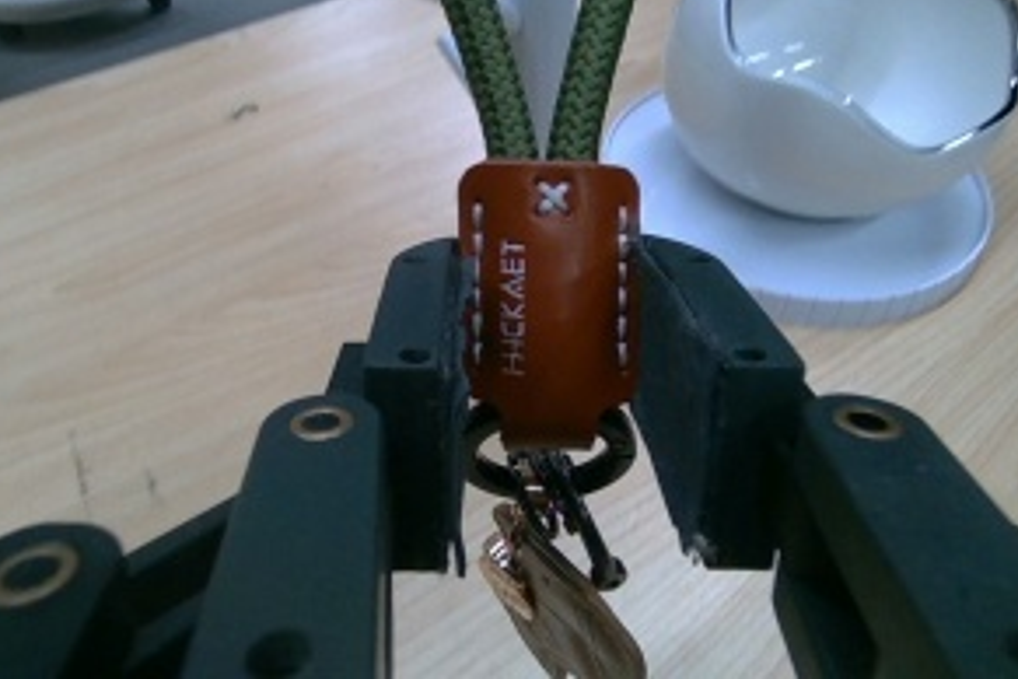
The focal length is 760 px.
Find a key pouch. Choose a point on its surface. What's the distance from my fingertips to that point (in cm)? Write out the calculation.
Where the fingertips would meet: pixel (537, 309), depth ≈ 11.4 cm
Key pouch: pixel (547, 229), depth ≈ 9.4 cm
Forward = object depth - fingertip depth = 9.4 - 11.4 = -2.0 cm
Right of the fingertips ≈ 0.0 cm
Down from the fingertips ≈ -1.1 cm
Total distance = √(forward² + right² + down²) = √((-2.0)² + 0.0² + (-1.1)²) = 2.3 cm
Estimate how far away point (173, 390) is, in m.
0.284
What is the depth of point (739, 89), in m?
0.274
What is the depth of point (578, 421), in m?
0.095
